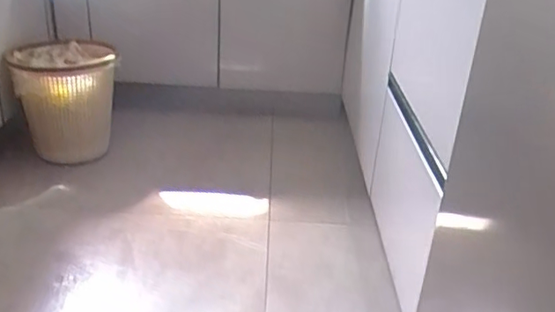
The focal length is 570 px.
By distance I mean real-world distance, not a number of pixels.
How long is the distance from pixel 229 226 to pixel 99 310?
0.390 m

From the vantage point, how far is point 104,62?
4.949 ft

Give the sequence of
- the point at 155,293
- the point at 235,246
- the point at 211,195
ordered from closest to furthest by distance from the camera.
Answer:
the point at 155,293 → the point at 235,246 → the point at 211,195

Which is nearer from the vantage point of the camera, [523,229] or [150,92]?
[523,229]

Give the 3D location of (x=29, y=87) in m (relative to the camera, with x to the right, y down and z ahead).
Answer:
(-0.654, -0.180, 1.515)

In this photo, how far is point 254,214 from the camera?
1.476m

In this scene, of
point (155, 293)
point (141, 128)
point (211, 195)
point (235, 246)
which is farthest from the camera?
point (141, 128)

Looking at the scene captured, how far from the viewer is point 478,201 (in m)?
1.309

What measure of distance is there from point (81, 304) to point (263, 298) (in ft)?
1.192

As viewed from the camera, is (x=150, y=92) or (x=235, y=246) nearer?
(x=235, y=246)

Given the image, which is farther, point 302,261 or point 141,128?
point 141,128

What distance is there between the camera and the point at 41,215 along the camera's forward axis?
1.362 metres

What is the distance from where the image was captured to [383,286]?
50.00 inches

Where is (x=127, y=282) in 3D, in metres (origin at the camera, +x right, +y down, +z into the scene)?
(-0.315, 0.265, 1.203)

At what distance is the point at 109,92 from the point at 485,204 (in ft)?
3.402

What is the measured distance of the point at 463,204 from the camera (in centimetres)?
136.1

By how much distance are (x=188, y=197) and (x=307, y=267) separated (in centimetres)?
37.4

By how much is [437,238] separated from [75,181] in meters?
0.947

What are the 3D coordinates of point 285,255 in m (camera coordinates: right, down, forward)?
(0.020, 0.233, 1.348)

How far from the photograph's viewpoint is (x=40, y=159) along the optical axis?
158.7 centimetres

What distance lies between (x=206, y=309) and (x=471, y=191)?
2.142 ft

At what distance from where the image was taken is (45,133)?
1559 mm

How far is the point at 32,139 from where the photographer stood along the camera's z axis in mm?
1623
